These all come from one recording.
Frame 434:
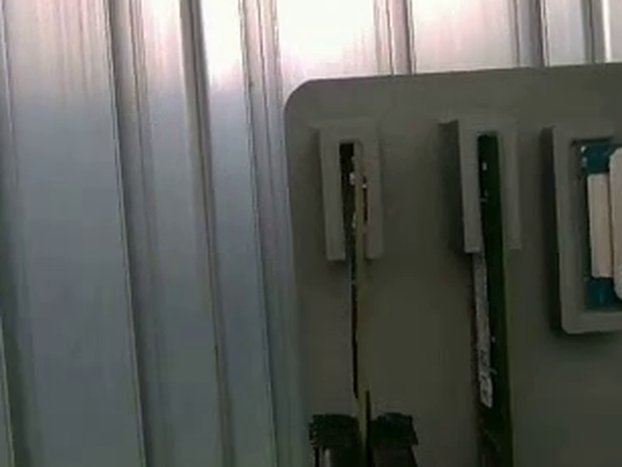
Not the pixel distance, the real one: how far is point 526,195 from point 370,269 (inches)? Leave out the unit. 1.9
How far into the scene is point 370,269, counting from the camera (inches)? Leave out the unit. 9.1
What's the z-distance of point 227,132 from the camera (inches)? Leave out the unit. 9.2
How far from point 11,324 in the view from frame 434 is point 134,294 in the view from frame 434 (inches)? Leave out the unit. 1.5
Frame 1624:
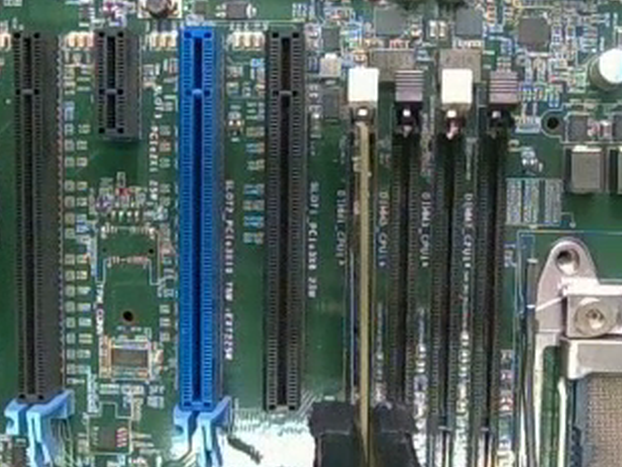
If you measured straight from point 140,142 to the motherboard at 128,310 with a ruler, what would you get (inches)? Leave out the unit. 1.7
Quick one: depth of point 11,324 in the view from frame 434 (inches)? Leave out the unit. 9.3
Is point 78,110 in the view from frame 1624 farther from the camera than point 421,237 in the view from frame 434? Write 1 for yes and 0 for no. 0
